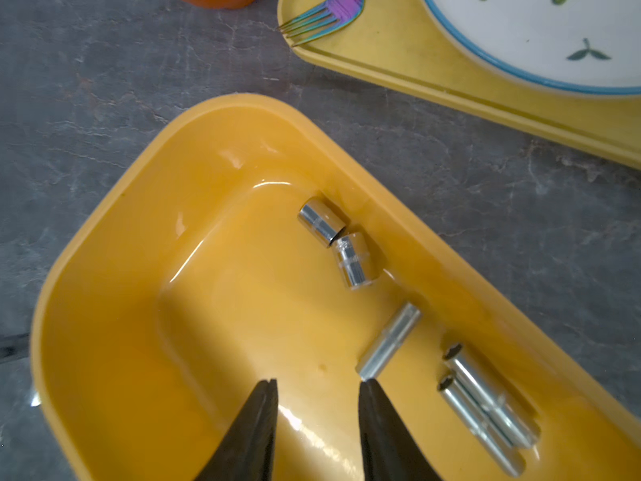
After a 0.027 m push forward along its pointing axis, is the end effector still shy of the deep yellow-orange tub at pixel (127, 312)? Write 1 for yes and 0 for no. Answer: 1
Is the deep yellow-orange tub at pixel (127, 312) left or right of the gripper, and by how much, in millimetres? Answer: left 113
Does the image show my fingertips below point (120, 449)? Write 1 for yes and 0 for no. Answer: 0
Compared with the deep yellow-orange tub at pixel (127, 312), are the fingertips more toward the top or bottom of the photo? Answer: bottom
